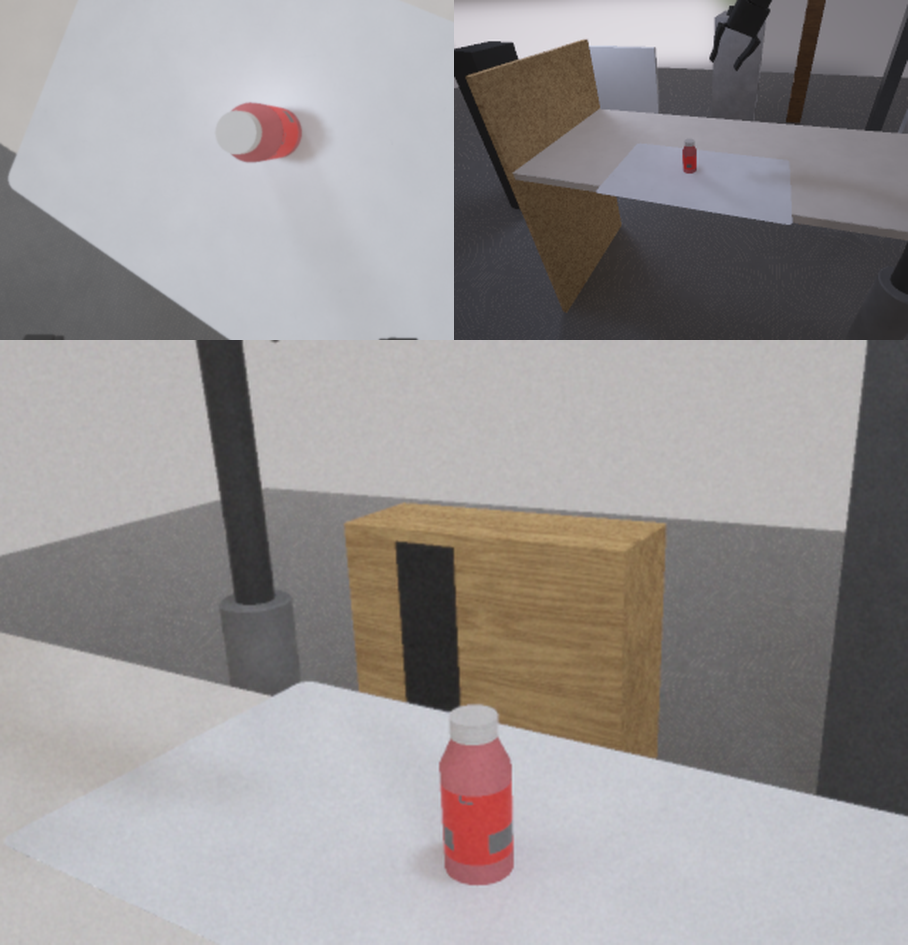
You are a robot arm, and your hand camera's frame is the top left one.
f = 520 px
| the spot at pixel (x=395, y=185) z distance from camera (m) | 0.424 |
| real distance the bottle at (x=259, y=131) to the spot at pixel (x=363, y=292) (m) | 0.179 |
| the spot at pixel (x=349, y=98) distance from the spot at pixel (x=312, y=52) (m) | 0.050 |
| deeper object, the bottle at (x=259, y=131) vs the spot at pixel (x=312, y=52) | spot at pixel (x=312, y=52) |
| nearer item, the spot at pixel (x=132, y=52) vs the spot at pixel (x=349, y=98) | spot at pixel (x=349, y=98) |
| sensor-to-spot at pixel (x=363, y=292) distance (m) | 0.439 |
